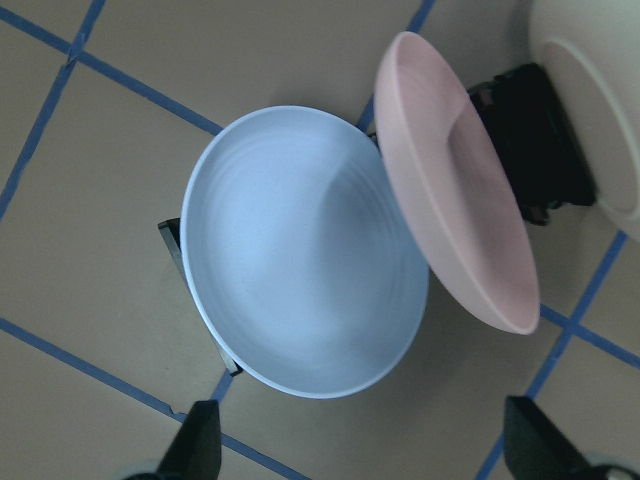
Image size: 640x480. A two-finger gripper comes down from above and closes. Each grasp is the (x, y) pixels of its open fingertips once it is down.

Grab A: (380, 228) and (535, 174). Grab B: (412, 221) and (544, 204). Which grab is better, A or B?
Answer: A

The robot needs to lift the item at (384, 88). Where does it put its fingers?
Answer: [[381, 229], [531, 163]]

